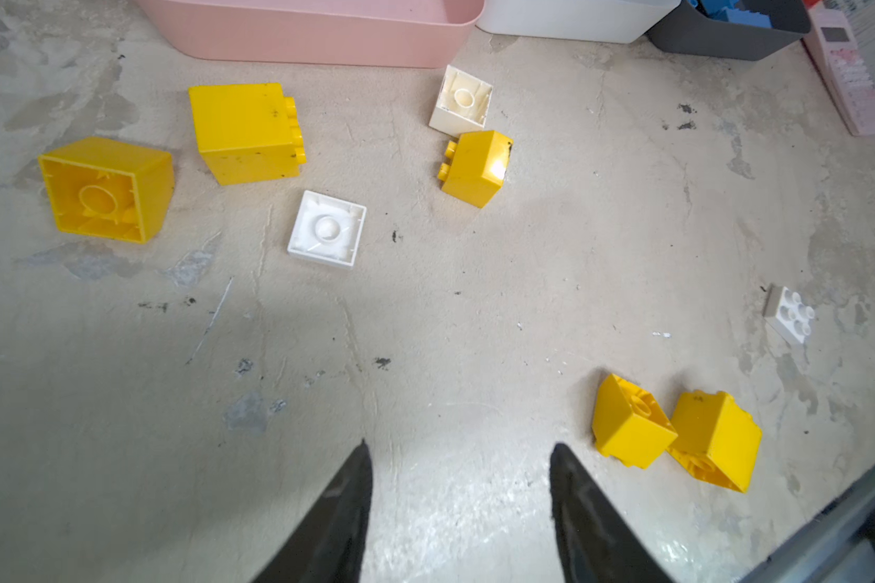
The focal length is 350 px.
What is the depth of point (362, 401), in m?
0.18
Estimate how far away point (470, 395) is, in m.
0.19
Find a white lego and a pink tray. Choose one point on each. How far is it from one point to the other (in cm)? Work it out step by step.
White lego: pixel (331, 219), depth ≈ 18.4 cm
Pink tray: pixel (226, 25), depth ≈ 17.3 cm
Gap in the image plane ≈ 10.0 cm
Depth gap = 18.4 − 17.3 = 1.1 cm
Total distance = √(gap in the image plane² + depth gap²) = √(10.0² + 1.1²) = 10.1 cm
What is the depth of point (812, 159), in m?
0.37
